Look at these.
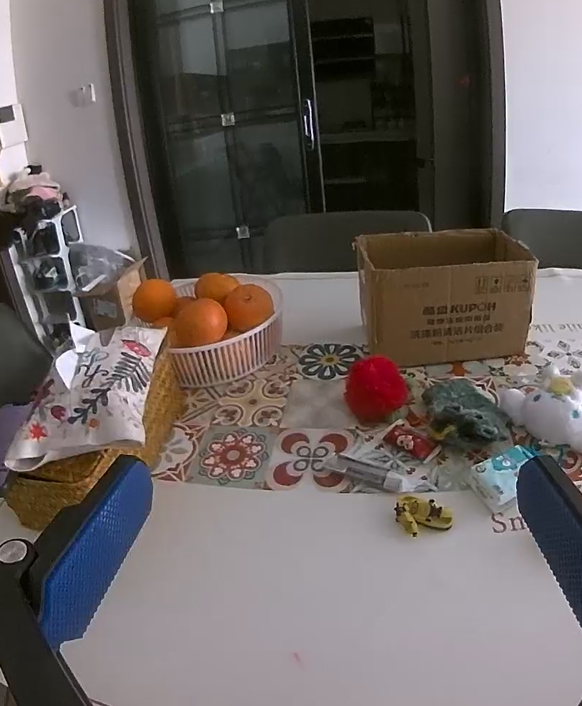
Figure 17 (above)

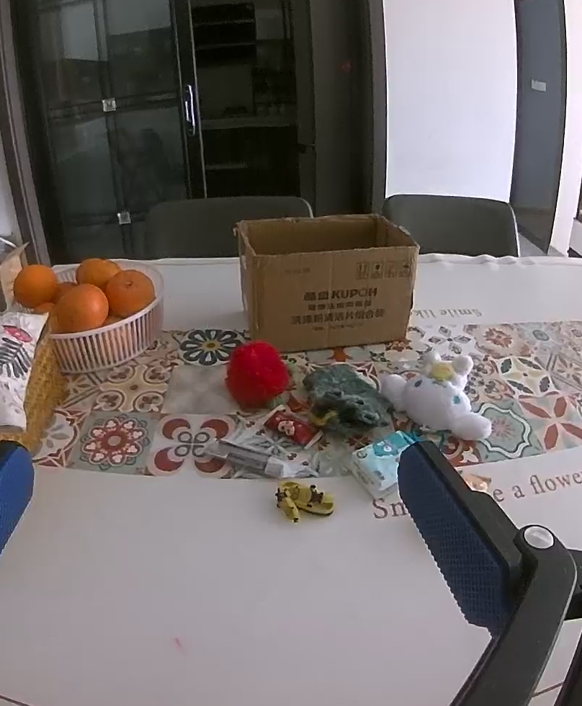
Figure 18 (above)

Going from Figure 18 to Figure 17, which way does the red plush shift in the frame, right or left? right
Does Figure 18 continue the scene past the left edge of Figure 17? no
